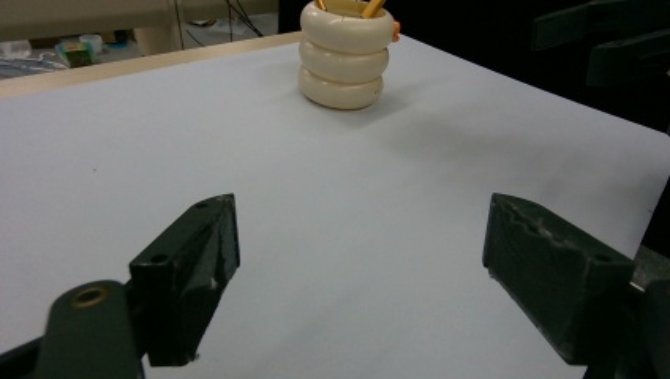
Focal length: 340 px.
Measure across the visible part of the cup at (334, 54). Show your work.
Physical size ≈ 9.7 cm
Edges: (299, 52), (387, 57)
Apparent size = √((387 − 299)² + (57 − 52)²) = 88 px
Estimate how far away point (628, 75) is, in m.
0.198
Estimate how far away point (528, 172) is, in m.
0.348
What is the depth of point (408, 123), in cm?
39.3
